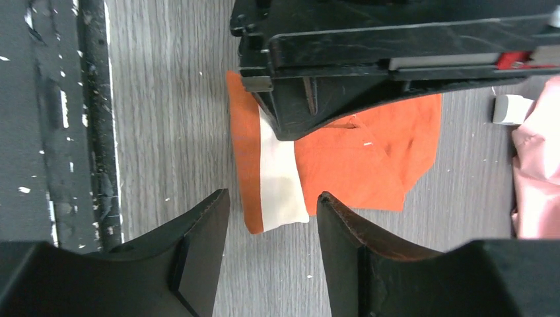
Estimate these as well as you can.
Does the direction the gripper faces take it within 30 millimeters of the orange cloth near (364,158)? Format: JSON
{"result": false}
